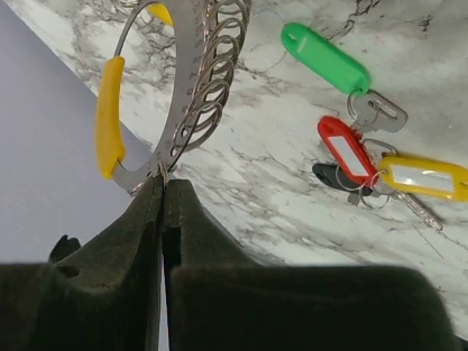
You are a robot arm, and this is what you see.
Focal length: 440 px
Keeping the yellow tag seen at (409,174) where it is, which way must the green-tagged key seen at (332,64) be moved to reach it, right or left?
Right.

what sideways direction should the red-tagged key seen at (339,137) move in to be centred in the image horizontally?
Left.

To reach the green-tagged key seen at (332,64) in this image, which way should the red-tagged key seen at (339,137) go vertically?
Up.

